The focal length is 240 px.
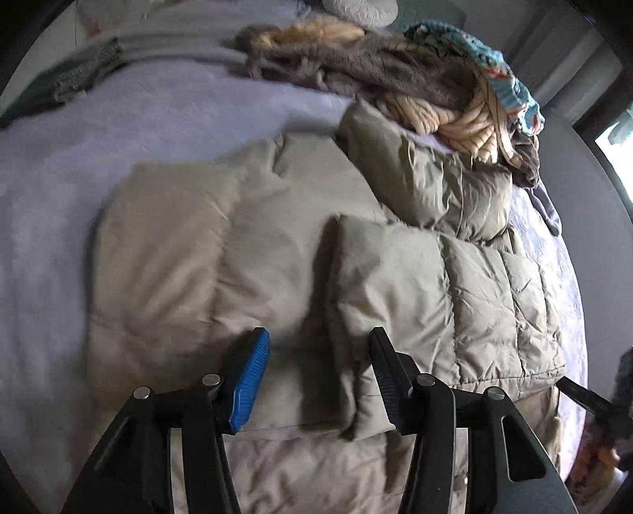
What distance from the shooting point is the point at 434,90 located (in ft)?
0.984

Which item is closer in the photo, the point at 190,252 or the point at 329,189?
the point at 190,252

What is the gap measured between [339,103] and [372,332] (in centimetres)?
34.4

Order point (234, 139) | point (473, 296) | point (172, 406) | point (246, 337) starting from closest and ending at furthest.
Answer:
point (172, 406) → point (246, 337) → point (473, 296) → point (234, 139)

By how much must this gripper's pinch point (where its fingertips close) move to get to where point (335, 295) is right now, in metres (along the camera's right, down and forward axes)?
(0.010, -0.020, 0.005)

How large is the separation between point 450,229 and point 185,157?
27.0cm

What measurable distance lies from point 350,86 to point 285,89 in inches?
4.40

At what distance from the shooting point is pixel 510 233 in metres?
0.242

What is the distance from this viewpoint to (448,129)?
0.356 meters

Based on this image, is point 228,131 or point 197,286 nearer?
point 197,286

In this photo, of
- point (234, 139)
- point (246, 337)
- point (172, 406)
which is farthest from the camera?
point (234, 139)

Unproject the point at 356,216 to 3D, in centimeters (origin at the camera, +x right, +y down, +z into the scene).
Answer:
(2.8, -3.9, 17.4)

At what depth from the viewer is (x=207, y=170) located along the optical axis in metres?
0.136

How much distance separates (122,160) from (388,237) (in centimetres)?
25.7

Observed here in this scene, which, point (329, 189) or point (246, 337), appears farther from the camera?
point (329, 189)

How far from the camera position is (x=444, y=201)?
0.694 feet

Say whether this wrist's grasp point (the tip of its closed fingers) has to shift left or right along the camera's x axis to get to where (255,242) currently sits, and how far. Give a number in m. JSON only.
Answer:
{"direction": "left", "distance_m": 0.035}

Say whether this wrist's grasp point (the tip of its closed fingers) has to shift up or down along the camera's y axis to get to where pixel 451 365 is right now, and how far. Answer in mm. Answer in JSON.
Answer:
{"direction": "down", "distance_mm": 30}

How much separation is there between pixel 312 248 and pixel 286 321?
1.83 inches

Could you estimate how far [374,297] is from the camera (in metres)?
0.138

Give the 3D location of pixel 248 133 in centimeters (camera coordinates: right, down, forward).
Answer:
(-7.4, -14.4, 22.3)

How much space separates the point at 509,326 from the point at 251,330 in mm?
211

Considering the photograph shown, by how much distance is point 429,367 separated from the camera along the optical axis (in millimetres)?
133

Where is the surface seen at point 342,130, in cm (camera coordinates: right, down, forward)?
(2.4, -13.6, 21.1)

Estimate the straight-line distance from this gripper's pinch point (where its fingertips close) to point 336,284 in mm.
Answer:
29

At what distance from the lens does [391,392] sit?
0.258ft

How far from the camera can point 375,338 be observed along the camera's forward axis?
109 mm
